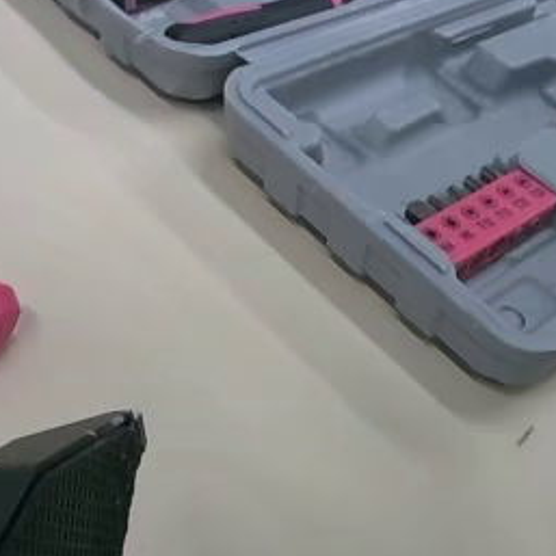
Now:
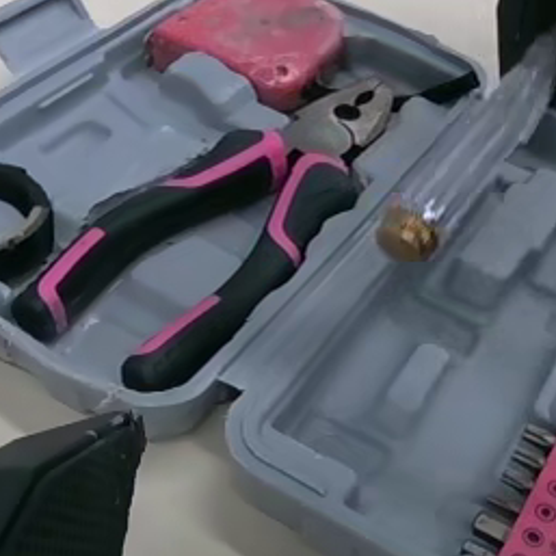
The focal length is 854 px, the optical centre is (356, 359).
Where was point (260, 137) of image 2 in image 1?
out of view
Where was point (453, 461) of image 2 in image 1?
[411, 172]
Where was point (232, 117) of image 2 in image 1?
out of view
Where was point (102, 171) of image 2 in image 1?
out of view
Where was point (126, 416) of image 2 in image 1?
on the gripper
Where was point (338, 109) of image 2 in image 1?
out of view
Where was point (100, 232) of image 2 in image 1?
out of view
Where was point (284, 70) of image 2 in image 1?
out of view
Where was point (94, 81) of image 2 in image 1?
out of view
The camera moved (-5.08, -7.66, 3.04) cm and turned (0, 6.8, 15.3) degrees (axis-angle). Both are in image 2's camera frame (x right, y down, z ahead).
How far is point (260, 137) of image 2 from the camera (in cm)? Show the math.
Match in image 1: out of view, so can't triangulate
Depth ≈ 26.9 cm
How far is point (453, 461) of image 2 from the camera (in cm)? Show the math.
Match in image 1: (411, 172)
Lens distortion: small
Corrected for the turn = (411, 172) rotated by (0, -6.8, -15.3) degrees = (259, 177)
Shift in y = 177 − 461 = -284 px
Pixels from centre = 177 − 359 = -182 px
Depth = (focal length × move down − pixels from centre × move ahead) / shift = (854 × (-7.66) − (-182) × 3.04) / (-284) = (-6541.64 − (-553.28)) / (-284) = -5988.36 / (-284) = 21.1 cm
